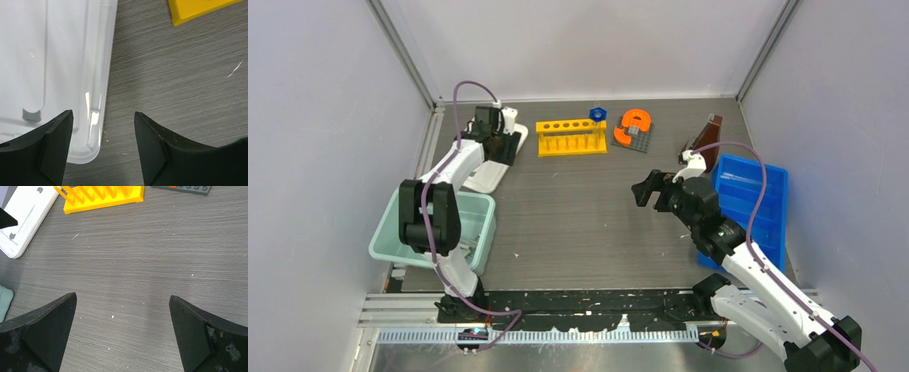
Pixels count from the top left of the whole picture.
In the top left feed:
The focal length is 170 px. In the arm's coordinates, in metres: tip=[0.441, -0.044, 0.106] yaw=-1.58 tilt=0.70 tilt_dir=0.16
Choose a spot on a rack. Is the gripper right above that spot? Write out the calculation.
Rack: pixel (197, 9)
Spot straight below the gripper: (111, 95)
Gap right in the picture ≈ 0.095 m
Gap up in the picture ≈ 0.102 m
Picture right, in the arm's axes = (cos(yaw), sin(yaw)) = (cos(-1.58), sin(-1.58)) = (-0.009, -1.000)
Picture up, in the arm's axes = (-sin(yaw), cos(yaw)) = (1.000, -0.009)
Move = gap right × picture right + gap up × picture up = 0.095 × (-0.009, -1.000) + 0.102 × (1.000, -0.009) = (0.101, -0.096) m
Target = tip + move = (0.441, -0.044) + (0.101, -0.096) = (0.542, -0.140) m
Distance to move = √(0.101² + (-0.096)²) = 0.139 m
Lined up (within 0.02 m)? 0.139 ≥ 0.02, so no
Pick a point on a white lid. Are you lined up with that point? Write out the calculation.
White lid: pixel (30, 66)
Spot straight below the gripper: (111, 95)
Gap right in the picture ≈ -0.112 m
Gap up in the picture ≈ 0.041 m
Picture right, in the arm's axes = (cos(yaw), sin(yaw)) = (cos(-1.58), sin(-1.58)) = (-0.009, -1.000)
Picture up, in the arm's axes = (-sin(yaw), cos(yaw)) = (1.000, -0.009)
Move = gap right × picture right + gap up × picture up = -0.112 × (-0.009, -1.000) + 0.041 × (1.000, -0.009) = (0.042, 0.112) m
Target = tip + move = (0.441, -0.044) + (0.042, 0.112) = (0.483, 0.068) m
Distance to move = √(0.042² + 0.112²) = 0.120 m
Lined up (within 0.02 m)? 0.120 ≥ 0.02, so no
